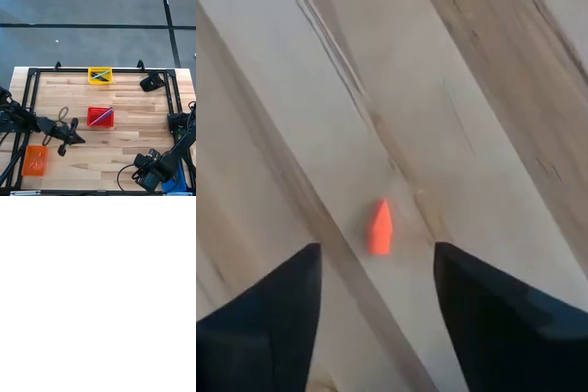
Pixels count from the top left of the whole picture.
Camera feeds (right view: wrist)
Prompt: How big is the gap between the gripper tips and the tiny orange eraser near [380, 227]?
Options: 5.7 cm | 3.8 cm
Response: 5.7 cm

